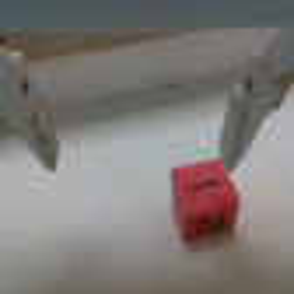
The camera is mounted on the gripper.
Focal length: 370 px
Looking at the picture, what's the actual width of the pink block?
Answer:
About 0.039 m
